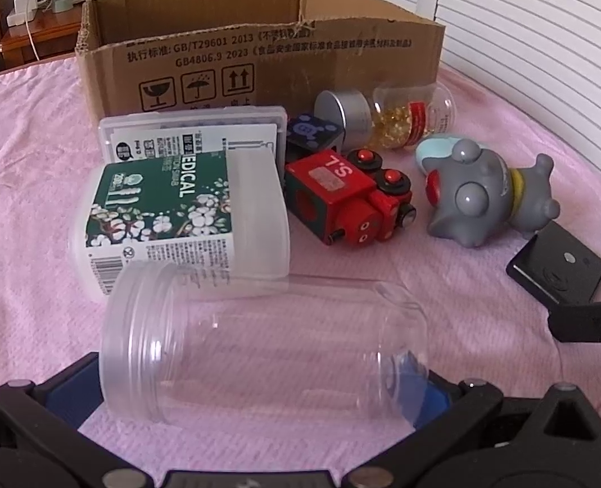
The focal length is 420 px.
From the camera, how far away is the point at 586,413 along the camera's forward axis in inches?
2.90

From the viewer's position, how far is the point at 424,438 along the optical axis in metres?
0.072

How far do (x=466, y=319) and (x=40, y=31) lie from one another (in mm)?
972

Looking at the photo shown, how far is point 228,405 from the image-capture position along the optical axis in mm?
113

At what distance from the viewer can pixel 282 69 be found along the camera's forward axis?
0.787ft

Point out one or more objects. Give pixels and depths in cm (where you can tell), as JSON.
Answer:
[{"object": "open cardboard box", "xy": [253, 49], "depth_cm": 22.3}, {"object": "white cotton-swab tub", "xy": [185, 223], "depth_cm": 14.3}, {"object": "flat white case", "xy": [191, 133], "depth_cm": 18.2}, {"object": "clear plastic jar", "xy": [253, 347]}, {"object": "red toy train", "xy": [348, 195], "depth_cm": 18.9}]

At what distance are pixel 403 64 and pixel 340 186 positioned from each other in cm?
14.3

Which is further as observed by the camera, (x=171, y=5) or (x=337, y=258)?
(x=171, y=5)

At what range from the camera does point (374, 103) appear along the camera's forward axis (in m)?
0.246

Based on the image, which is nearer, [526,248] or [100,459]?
[100,459]

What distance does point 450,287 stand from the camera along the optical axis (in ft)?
0.625

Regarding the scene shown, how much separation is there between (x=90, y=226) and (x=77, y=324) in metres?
0.045

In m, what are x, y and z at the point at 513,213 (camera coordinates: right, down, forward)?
(0.114, -0.017, 0.204)

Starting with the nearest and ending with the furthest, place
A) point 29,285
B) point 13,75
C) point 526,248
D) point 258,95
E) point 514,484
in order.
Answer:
1. point 514,484
2. point 29,285
3. point 526,248
4. point 258,95
5. point 13,75

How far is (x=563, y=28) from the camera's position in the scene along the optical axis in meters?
0.435

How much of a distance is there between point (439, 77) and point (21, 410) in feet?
1.461

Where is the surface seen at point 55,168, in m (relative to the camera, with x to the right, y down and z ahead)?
(-0.155, -0.050, 0.232)

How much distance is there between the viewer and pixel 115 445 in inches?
4.73
